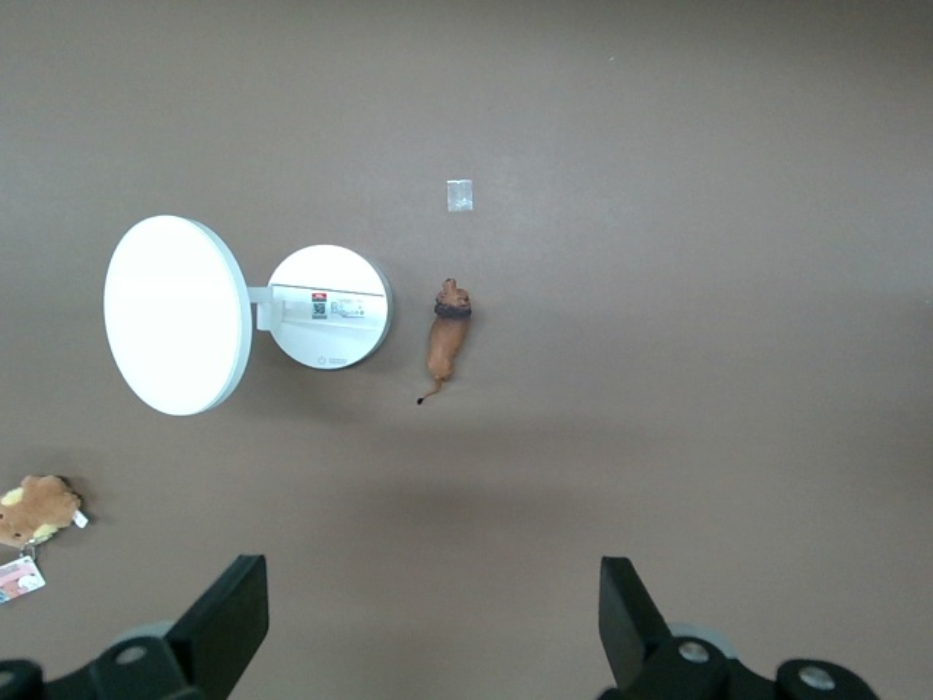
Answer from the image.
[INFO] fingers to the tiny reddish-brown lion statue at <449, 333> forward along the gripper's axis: 348 mm
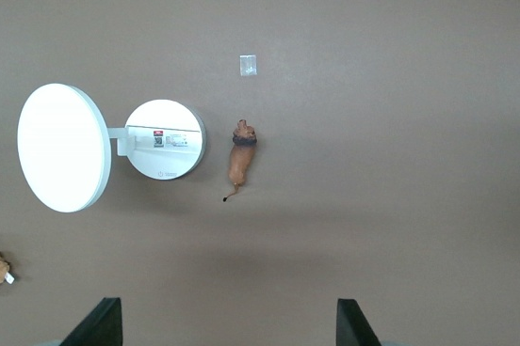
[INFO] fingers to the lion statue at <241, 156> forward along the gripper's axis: 346 mm
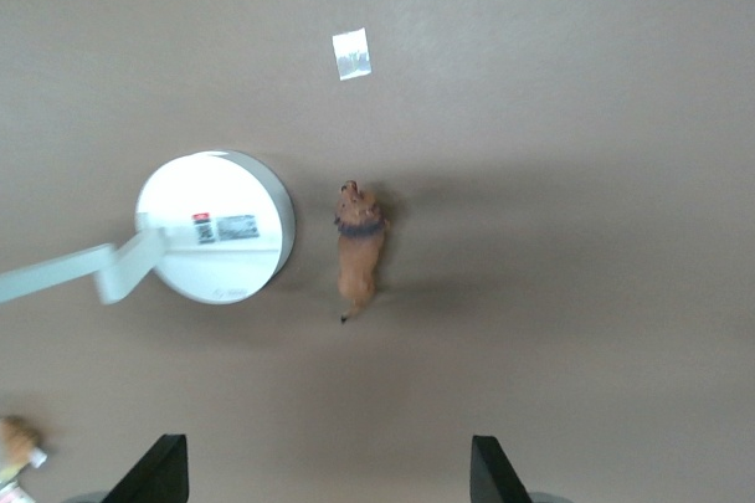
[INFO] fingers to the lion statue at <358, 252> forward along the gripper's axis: 170 mm
